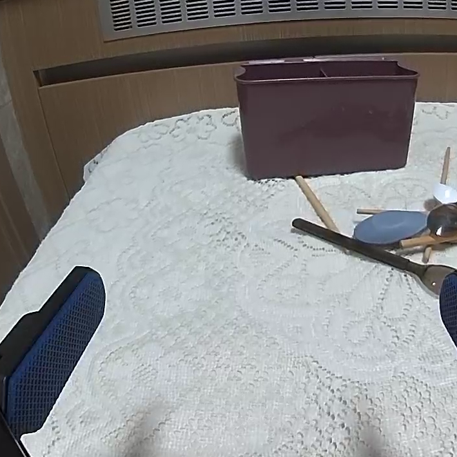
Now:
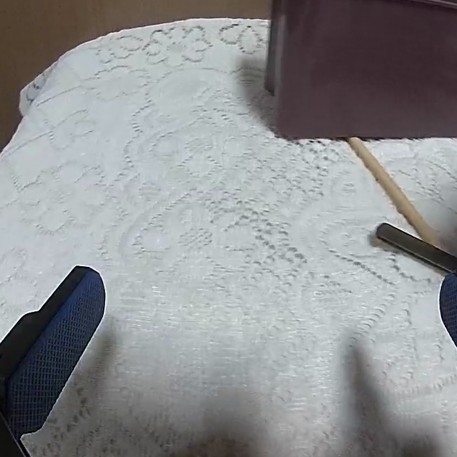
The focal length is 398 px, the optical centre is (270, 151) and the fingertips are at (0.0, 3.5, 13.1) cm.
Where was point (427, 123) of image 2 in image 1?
[355, 162]
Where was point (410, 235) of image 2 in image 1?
[318, 226]
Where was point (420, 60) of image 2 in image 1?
[333, 119]
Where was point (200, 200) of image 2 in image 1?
[193, 214]
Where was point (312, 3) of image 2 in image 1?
[252, 94]
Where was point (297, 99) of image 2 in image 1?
[255, 153]
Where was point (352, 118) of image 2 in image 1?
[300, 164]
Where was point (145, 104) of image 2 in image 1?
[168, 166]
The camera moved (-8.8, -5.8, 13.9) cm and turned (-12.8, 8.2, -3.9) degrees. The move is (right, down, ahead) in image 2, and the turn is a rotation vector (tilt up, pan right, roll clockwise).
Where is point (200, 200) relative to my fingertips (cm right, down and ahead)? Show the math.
In image 1: (193, 214)
Lens distortion: small
With the camera's turn undone = (193, 214) rotated by (12.8, -8.2, 3.9) degrees = (131, 118)
Shift in y = 118 − 200 = -82 px
Pixels from centre = 118 − 151 = -33 px
Depth = (focal length × move down − pixels from centre × move ahead) ÷ shift = (398 × (-5.8) − (-33) × 13.9) ÷ (-82) = (-2308.4 − (-458.7)) ÷ (-82) = -1849.7 ÷ (-82) = 22.6 cm
Right of the camera = (x − centre x) × depth ÷ focal length = (200 − 270) × 22.6 ÷ 398 = -4.0 cm
Down from the camera = (y − centre y) × depth ÷ focal length = (200 − 151) × 22.6 ÷ 398 = 2.8 cm
Offset = (right, down, depth) − fingertips = (-4.0, 2.8, 22.6) − (0.0, 3.5, 13.1) = (-4.0, -0.7, 9.5) cm
Would closing now pinch that exact spot? no
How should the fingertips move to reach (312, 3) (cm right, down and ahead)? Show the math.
In image 1: (252, 94)
Lens distortion: small
With the camera's turn undone = (252, 94) rotated by (12.8, -8.2, 3.9) degrees = (199, -7)
Shift in x = 199 − 312 = -113 px
Pixels from centre = 199 − 270 = -71 px
Depth = (focal length × move right − pixels from centre × move ahead) ÷ shift = (398 × (-8.8) − (-71) × 13.9) ÷ (-113) = (-3502.4 − (-986.9)) ÷ (-113) = -2515.5 ÷ (-113) = 22.3 cm
Right of the camera ≈ 2.4 cm
Down from the camera ≈ -8.7 cm
Offset = (right, down, depth) − fingertips = (2.4, -8.7, 22.3) − (0.0, 3.5, 13.1) = (2.4, -12.2, 9.2) cm
Would closing now pinch that exact spot? no
